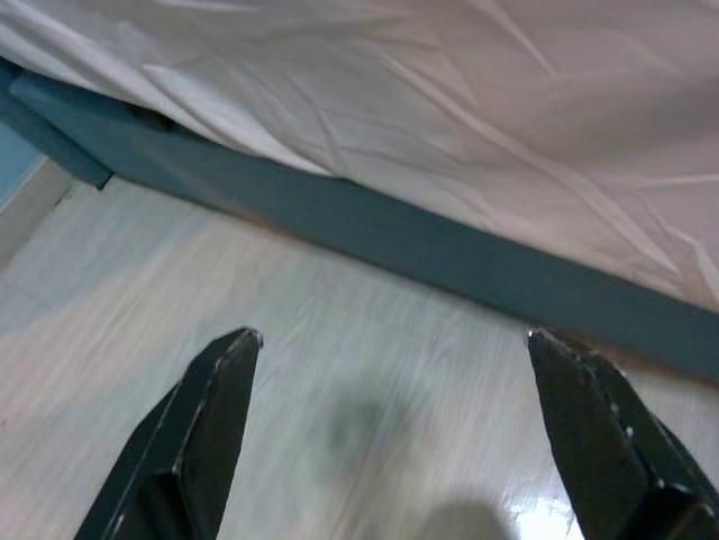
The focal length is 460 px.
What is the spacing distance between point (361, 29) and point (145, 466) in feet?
0.770

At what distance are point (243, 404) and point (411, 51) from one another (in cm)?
20.2

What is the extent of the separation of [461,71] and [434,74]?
0.016 m

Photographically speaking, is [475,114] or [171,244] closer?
[475,114]

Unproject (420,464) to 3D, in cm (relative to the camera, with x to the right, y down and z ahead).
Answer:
(6.1, 20.4, 47.9)

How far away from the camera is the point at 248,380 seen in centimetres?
10.5

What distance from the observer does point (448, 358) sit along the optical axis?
1.718ft

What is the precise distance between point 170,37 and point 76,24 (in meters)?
0.113

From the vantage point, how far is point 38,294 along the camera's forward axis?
721 millimetres

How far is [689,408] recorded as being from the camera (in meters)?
0.448

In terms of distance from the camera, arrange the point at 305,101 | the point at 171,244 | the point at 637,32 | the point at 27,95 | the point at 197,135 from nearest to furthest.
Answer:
1. the point at 637,32
2. the point at 305,101
3. the point at 197,135
4. the point at 27,95
5. the point at 171,244

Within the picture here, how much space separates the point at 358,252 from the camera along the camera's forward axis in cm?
55.4

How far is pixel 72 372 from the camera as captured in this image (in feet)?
2.082

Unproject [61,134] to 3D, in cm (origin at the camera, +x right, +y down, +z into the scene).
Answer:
(-46.1, -20.6, 69.6)

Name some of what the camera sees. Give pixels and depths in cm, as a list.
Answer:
- pale wooden floor [337, 372]: 54.5 cm
- overhanging beige sheet [504, 134]: 24.6 cm

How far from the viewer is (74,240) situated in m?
0.761

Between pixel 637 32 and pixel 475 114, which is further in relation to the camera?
pixel 475 114

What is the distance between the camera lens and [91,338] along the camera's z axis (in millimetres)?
656
